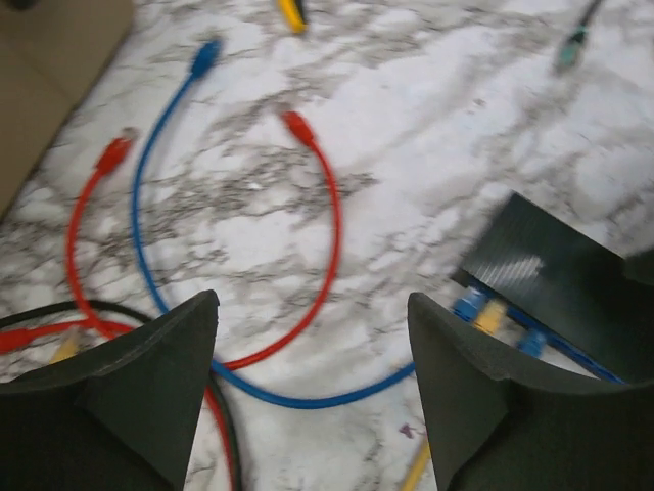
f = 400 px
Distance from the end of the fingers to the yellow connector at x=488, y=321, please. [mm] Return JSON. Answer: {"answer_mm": 147}
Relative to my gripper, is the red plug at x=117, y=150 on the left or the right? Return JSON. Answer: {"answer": "left"}
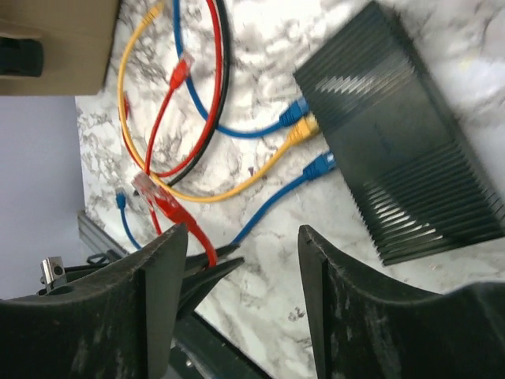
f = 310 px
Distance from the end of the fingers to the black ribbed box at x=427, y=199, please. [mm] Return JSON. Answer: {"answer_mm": 99}
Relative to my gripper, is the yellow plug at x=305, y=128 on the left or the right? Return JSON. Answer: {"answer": "right"}
